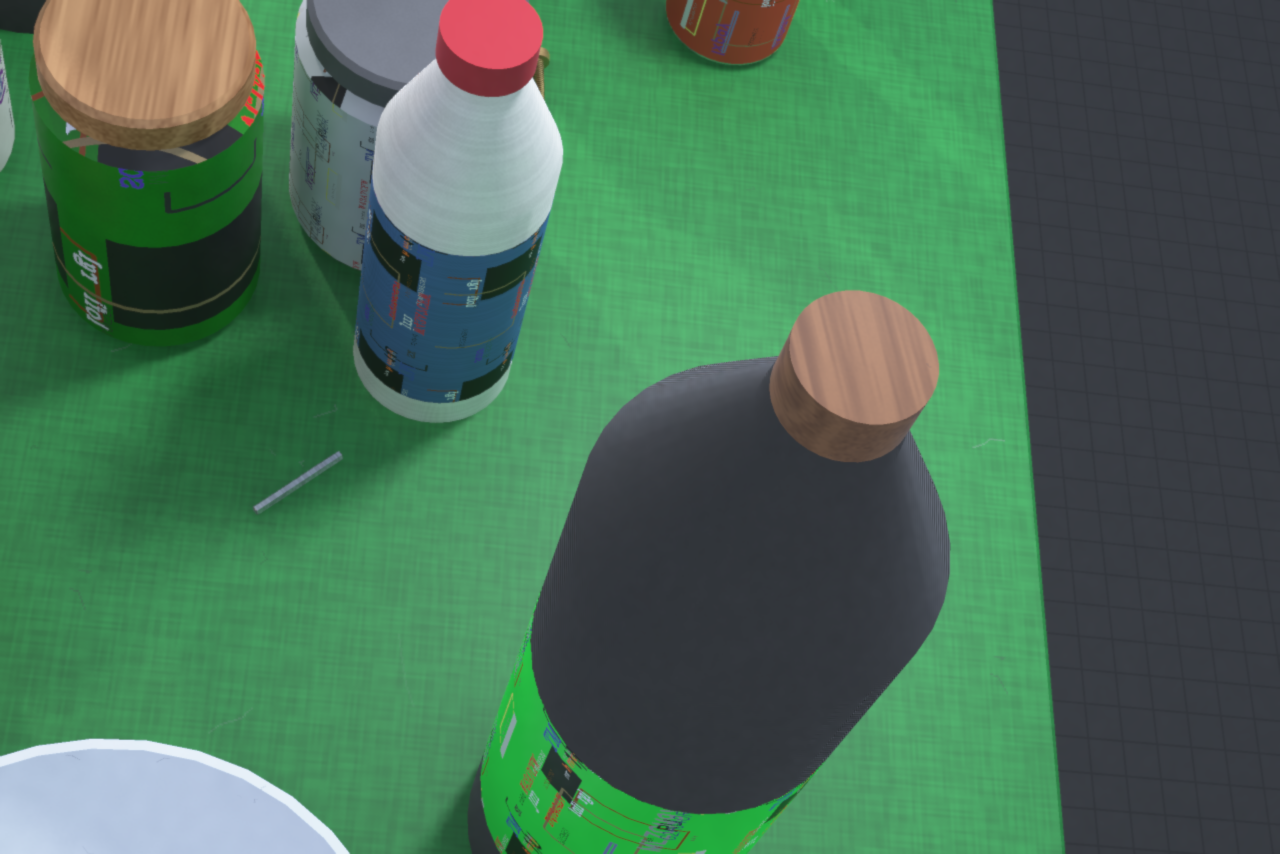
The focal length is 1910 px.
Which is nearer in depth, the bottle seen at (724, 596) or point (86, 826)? The bottle seen at (724, 596)
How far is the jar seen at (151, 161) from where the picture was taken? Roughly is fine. ~591mm
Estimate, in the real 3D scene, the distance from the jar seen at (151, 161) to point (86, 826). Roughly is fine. ~205mm
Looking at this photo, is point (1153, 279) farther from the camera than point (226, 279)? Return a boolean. True
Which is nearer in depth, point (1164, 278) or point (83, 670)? Point (83, 670)
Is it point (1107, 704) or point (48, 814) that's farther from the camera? Point (1107, 704)
